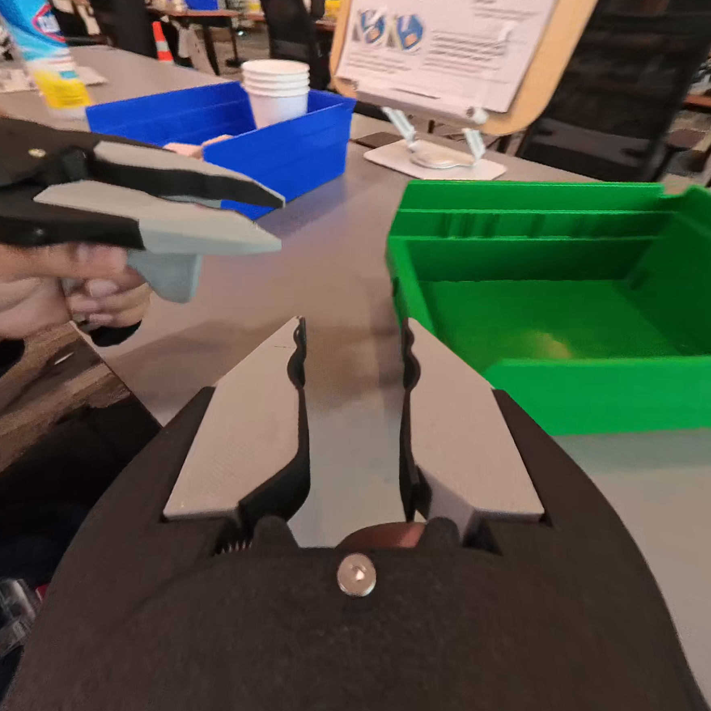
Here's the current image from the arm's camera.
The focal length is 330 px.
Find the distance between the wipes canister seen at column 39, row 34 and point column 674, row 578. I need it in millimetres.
1114mm
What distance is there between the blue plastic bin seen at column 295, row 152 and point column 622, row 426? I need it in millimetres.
461mm
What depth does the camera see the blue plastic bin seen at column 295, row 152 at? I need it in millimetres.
428mm
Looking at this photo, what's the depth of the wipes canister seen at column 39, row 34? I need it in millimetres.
586mm
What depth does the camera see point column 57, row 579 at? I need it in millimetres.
53mm
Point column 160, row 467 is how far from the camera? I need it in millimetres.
71mm
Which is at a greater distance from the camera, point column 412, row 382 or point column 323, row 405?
Point column 323, row 405
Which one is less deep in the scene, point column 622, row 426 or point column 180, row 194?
Point column 180, row 194
